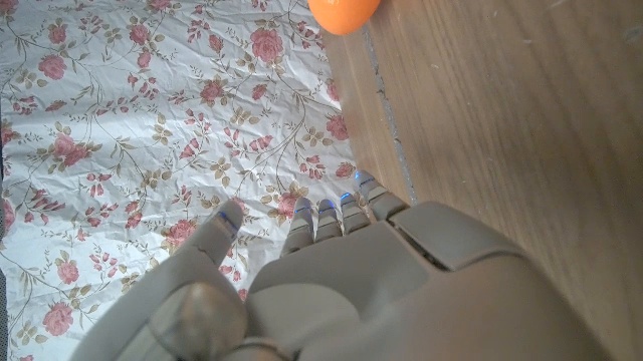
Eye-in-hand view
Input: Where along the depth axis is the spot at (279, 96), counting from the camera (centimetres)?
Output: 54 centimetres
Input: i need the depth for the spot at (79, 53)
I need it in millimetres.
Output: 561 millimetres
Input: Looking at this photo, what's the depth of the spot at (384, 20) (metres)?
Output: 0.23 metres
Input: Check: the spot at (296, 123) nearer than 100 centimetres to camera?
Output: yes
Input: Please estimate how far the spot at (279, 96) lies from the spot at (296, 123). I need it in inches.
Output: 3 inches
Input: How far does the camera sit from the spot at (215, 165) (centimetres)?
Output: 52 centimetres
